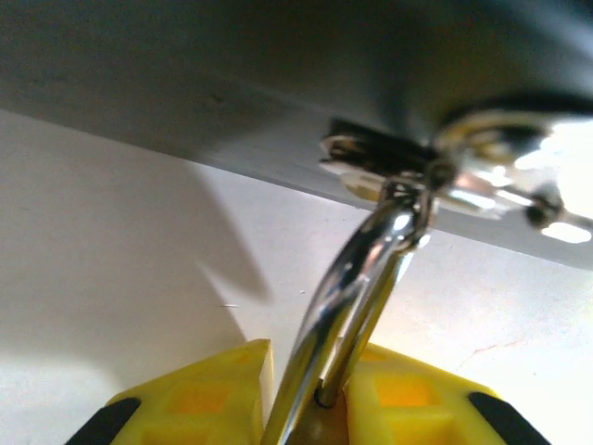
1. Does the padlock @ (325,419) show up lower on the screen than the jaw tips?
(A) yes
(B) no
A
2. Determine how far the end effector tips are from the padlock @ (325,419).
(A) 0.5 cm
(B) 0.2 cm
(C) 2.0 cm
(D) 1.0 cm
C
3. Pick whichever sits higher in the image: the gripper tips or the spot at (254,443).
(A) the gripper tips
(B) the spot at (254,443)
A
